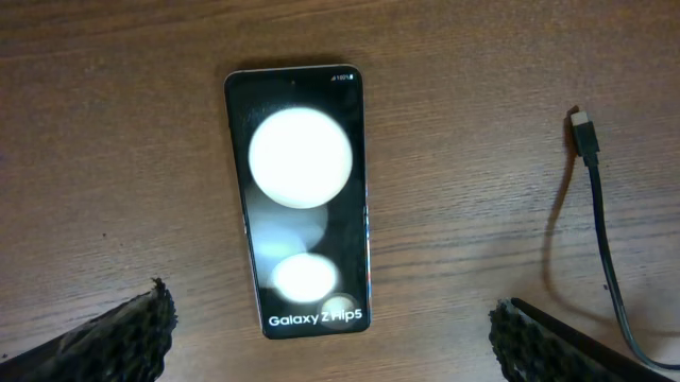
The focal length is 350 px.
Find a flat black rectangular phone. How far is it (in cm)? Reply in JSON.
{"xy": [298, 202], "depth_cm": 19.9}
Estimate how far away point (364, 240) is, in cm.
20.9
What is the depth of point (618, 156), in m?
0.209
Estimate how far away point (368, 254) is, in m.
0.213
